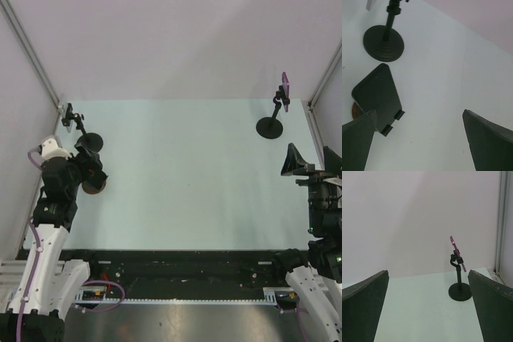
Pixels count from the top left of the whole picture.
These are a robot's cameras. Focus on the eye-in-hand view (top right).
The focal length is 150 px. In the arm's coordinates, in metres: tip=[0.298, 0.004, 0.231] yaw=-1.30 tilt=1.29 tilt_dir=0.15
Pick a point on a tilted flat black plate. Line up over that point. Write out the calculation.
Tilted flat black plate: at (376, 94)
Spot straight below the gripper: (386, 132)
Gap right in the image ≈ -0.034 m
Gap up in the image ≈ 0.049 m
Image right, in the arm's axes = (cos(yaw), sin(yaw)) = (cos(-1.30), sin(-1.30)) = (0.267, -0.964)
Image up, in the arm's axes = (-sin(yaw), cos(yaw)) = (0.964, 0.267)
Move = gap right · image right + gap up · image up = -0.034 · (0.267, -0.964) + 0.049 · (0.964, 0.267) = (0.038, 0.046) m
Target = tip + move = (0.298, 0.004) + (0.038, 0.046) = (0.336, 0.050) m
Length of the move = √(0.038² + 0.046²) = 0.060 m
Lined up before the move (within 0.02 m)? 0.060 ≥ 0.02, so no
